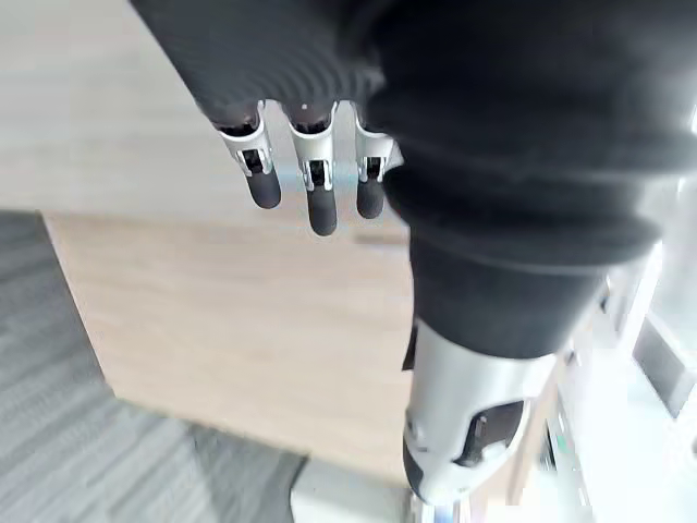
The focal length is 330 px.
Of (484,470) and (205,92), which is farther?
(484,470)

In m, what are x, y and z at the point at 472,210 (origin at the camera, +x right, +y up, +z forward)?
(0.025, 0.013, 0.071)

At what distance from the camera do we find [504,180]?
64 millimetres

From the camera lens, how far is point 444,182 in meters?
0.074

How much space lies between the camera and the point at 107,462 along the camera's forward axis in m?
0.802

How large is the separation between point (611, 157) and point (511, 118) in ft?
0.071

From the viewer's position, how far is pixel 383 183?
0.304 ft

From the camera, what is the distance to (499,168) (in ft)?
0.206

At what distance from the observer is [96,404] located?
2.518 ft

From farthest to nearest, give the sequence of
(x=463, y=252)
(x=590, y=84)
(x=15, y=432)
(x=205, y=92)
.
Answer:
(x=15, y=432) > (x=205, y=92) > (x=463, y=252) > (x=590, y=84)

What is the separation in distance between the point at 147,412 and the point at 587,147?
109.7 cm

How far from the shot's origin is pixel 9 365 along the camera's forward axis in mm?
606

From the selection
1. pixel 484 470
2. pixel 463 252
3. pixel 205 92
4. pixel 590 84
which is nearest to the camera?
pixel 590 84

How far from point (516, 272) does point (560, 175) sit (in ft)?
0.081

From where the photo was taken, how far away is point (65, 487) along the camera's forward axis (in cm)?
71.9

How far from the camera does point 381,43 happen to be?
0.066m

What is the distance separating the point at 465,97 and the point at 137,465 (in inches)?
45.25

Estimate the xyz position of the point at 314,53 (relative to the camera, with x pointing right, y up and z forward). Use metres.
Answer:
(-0.010, 0.049, 0.074)

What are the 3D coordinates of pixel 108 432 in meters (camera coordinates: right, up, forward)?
(-0.604, -0.388, 0.797)

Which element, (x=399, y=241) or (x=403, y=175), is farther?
(x=399, y=241)

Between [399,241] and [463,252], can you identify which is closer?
[463,252]

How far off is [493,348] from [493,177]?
50mm

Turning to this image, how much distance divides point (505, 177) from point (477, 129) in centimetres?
1.1
